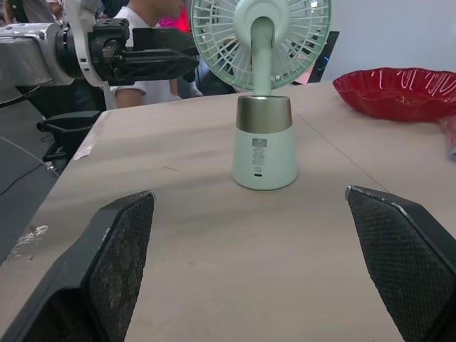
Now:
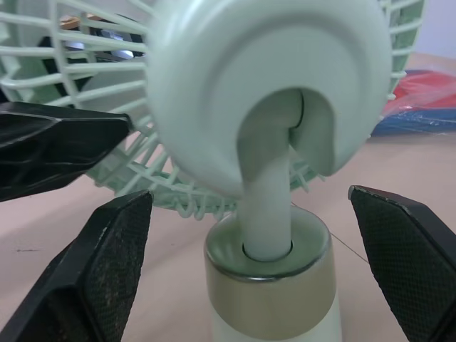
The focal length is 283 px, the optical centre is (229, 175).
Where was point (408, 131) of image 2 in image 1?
out of view
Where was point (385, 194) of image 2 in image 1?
on the gripper
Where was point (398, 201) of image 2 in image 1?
on the gripper
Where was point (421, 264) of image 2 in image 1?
on the gripper
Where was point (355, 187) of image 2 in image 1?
on the gripper
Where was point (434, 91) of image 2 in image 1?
out of view
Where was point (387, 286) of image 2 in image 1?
on the gripper
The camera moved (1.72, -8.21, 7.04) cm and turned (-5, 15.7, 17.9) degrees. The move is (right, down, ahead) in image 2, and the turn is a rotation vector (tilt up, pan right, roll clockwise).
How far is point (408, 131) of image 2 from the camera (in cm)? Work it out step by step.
Match in image 1: out of view, so can't triangulate
Depth: about 33.5 cm
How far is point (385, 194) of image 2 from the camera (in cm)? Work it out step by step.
Match in image 1: it moves with the camera, so can't triangulate
Depth: about 8.2 cm
